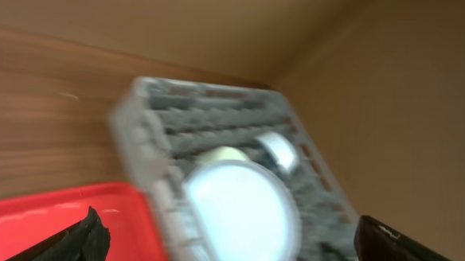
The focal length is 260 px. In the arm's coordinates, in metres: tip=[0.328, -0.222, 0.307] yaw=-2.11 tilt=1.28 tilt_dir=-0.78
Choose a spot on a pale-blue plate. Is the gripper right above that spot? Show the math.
Pale-blue plate: pixel (236, 220)
Spot straight below the gripper: below the picture
Offset right in the picture ≈ 0.196 m
Offset up in the picture ≈ 0.143 m
Picture right, in the arm's axes = (cos(yaw), sin(yaw)) = (cos(-2.11), sin(-2.11)) = (-0.513, -0.858)
Picture up, in the arm's axes = (-sin(yaw), cos(yaw)) = (0.858, -0.513)
Move = offset right × picture right + offset up × picture up = 0.196 × (-0.513, -0.858) + 0.143 × (0.858, -0.513) = (0.022, -0.242) m
Goal = tip + move = (0.328, -0.222) + (0.022, -0.242) = (0.350, -0.464) m
Length of the move = √(0.022² + (-0.242)²) = 0.243 m
Lined up (within 0.02 m)? 0.243 ≥ 0.02, so no
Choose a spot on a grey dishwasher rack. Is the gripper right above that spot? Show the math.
Grey dishwasher rack: pixel (214, 142)
Spot straight below the gripper: below the picture
Offset right in the picture ≈ 0.150 m
Offset up in the picture ≈ 0.294 m
Picture right, in the arm's axes = (cos(yaw), sin(yaw)) = (cos(-2.11), sin(-2.11)) = (-0.513, -0.858)
Picture up, in the arm's axes = (-sin(yaw), cos(yaw)) = (0.858, -0.513)
Move = offset right × picture right + offset up × picture up = 0.150 × (-0.513, -0.858) + 0.294 × (0.858, -0.513) = (0.175, -0.280) m
Goal = tip + move = (0.328, -0.222) + (0.175, -0.280) = (0.503, -0.502) m
Length of the move = √(0.175² + (-0.280)²) = 0.330 m
Lined up (within 0.02 m)? 0.330 ≥ 0.02, so no
